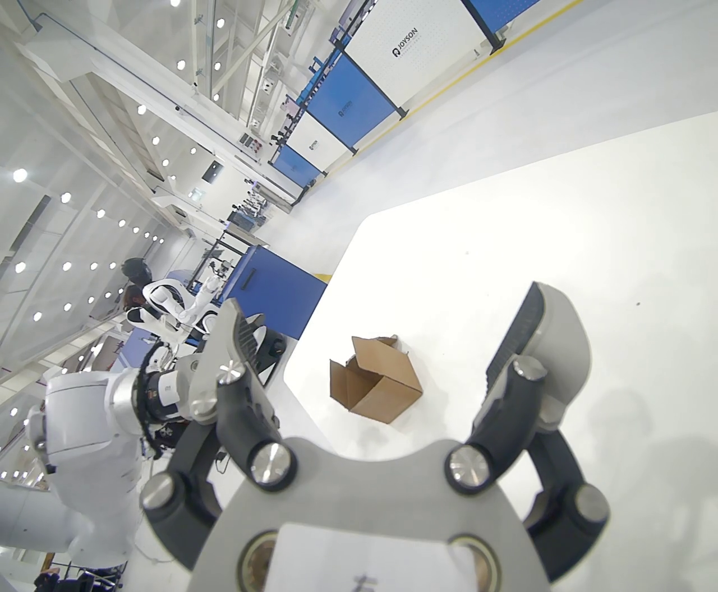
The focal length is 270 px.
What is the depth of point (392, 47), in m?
3.027
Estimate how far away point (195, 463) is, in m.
0.069
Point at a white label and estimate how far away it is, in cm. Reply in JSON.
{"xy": [310, 560], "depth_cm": 4.3}
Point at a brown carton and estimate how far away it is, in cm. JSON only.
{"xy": [377, 387], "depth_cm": 37.1}
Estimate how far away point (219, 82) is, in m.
5.040
